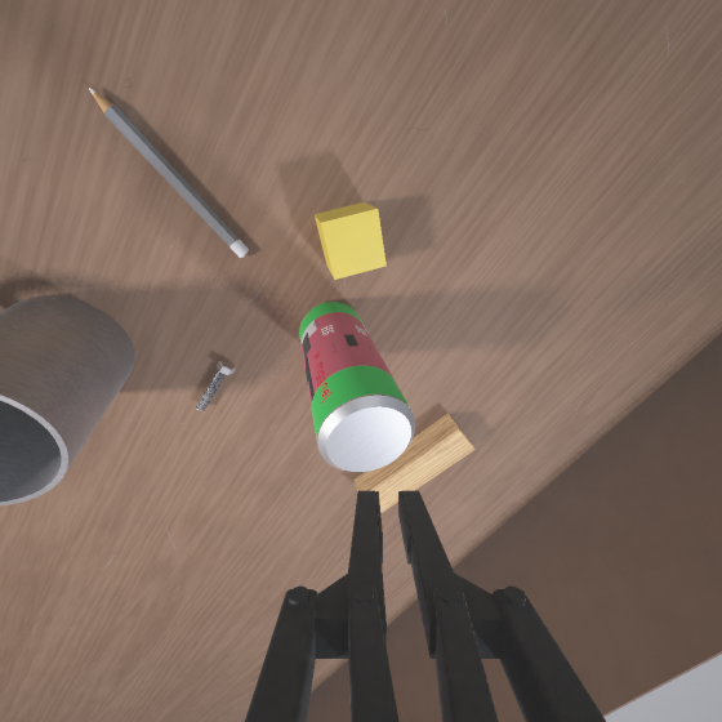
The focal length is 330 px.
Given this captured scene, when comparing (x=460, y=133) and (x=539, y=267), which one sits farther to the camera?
(x=539, y=267)

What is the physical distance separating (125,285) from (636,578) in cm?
66.5

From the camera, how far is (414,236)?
257 mm

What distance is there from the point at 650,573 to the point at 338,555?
411mm

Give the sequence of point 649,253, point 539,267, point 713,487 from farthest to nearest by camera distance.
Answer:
point 713,487 → point 649,253 → point 539,267

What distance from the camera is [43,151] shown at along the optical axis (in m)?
0.184

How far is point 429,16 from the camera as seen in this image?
19.2 cm

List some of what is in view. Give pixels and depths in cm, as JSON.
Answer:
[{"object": "can", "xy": [352, 392], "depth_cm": 16.3}, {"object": "mug", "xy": [54, 386], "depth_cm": 17.1}, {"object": "pencil", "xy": [169, 173], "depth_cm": 19.6}, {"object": "bolt", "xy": [215, 383], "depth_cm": 27.1}, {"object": "block", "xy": [351, 239], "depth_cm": 21.1}]

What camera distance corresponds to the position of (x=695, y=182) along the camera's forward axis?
28.9cm

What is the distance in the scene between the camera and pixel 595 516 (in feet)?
1.650

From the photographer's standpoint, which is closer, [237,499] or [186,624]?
[237,499]

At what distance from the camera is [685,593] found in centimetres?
40.0

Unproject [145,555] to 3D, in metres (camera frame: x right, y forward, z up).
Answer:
(-0.244, 0.372, -0.219)

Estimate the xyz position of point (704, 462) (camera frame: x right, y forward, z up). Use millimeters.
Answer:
(449, 431, -132)

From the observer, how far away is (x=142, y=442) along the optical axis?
0.296 m

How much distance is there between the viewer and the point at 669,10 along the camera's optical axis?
0.219 metres

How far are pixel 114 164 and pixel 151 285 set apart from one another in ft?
0.240

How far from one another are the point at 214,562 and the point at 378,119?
0.489m
